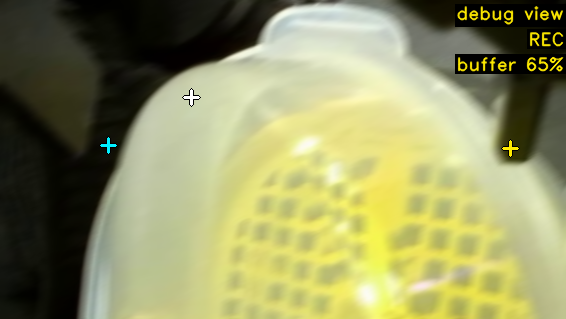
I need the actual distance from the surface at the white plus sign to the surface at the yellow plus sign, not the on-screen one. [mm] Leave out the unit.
119
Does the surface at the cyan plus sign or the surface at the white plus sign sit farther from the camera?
surface at the cyan plus sign
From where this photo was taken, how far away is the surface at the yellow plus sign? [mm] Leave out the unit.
141
